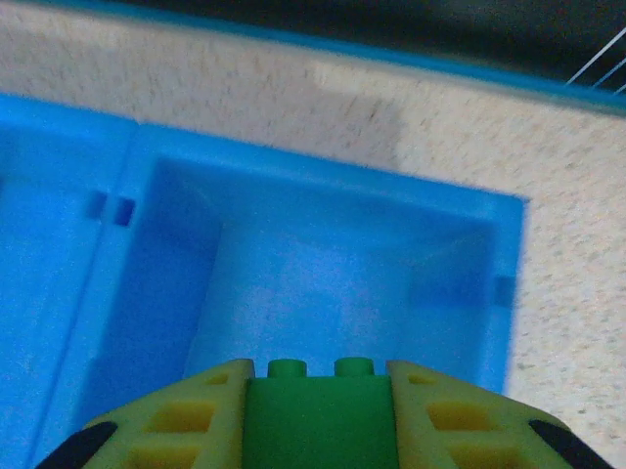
I want to know how far the green brick near (318, 395) is from the camera. -> around 78mm
How far is the green brick near (318, 395) located from the point at (372, 305)? -> around 167mm
camera to the point at (489, 408) distance pls -> around 66mm
